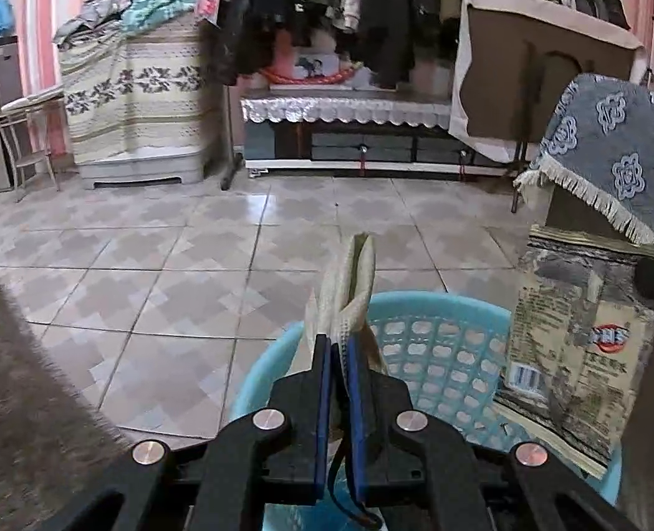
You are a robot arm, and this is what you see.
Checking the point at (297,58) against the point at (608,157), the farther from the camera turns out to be the point at (297,58).
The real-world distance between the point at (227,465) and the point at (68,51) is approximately 2.13 meters.
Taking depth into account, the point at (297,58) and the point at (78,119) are 1.23 meters apart.
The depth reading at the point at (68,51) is 1.37 meters.
